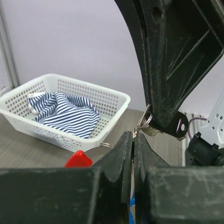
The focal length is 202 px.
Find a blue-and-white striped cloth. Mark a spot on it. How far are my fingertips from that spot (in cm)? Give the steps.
Where the fingertips would meet: pixel (131, 137), depth ≈ 14.9 cm
Blue-and-white striped cloth: pixel (65, 112), depth ≈ 64.8 cm
Forward = object depth - fingertip depth = 64.8 - 14.9 = 49.9 cm
Right of the fingertips ≈ -22.1 cm
Down from the fingertips ≈ -2.0 cm
Straight-line distance = √(forward² + right² + down²) = √(49.9² + (-22.1)² + (-2.0)²) = 54.6 cm
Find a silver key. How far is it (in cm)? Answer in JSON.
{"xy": [148, 130], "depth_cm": 16.0}
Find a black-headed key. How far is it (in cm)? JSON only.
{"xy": [179, 126], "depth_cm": 17.2}
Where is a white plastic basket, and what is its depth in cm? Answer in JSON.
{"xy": [117, 100], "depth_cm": 69.3}
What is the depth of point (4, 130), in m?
0.631
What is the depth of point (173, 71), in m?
0.151
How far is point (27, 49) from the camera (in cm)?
78.5
